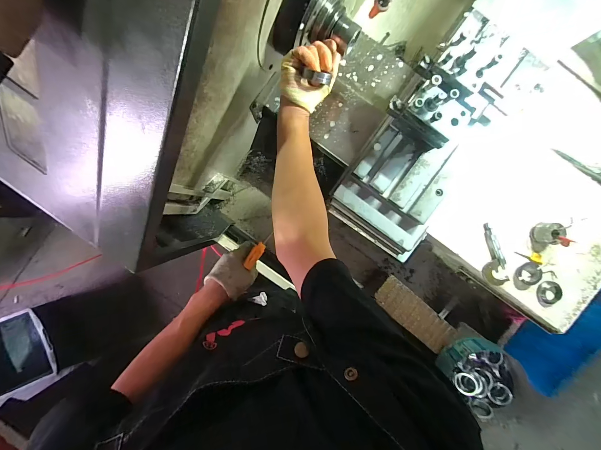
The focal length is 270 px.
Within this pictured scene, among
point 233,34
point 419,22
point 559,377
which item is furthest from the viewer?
point 559,377

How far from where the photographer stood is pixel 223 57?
0.382 m

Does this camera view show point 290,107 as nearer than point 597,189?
Yes

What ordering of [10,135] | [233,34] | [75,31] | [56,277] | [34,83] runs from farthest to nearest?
[56,277]
[233,34]
[10,135]
[34,83]
[75,31]

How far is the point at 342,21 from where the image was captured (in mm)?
456

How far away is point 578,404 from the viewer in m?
1.184

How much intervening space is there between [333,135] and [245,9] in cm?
32.2

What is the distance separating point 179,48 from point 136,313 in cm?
166.5

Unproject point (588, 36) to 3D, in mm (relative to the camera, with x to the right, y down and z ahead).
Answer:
(704, -460, 660)

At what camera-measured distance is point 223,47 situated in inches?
14.43

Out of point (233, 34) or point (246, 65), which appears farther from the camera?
point (246, 65)

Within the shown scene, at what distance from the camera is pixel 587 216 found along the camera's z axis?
1.950ft

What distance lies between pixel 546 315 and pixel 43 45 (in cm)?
93.3

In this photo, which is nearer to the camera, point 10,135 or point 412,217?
point 10,135

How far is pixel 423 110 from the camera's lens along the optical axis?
461 mm

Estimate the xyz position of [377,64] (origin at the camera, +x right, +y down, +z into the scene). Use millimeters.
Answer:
(178, -373, 626)

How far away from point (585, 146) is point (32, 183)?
1.348 meters

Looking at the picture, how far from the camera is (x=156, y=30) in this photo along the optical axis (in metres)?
0.175

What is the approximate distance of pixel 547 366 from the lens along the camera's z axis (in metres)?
1.226

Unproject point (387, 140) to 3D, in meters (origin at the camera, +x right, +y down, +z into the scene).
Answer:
(0.175, -0.170, 0.547)

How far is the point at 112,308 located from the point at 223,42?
159.2 centimetres

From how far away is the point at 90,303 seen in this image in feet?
4.738

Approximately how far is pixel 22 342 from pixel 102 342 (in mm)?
444
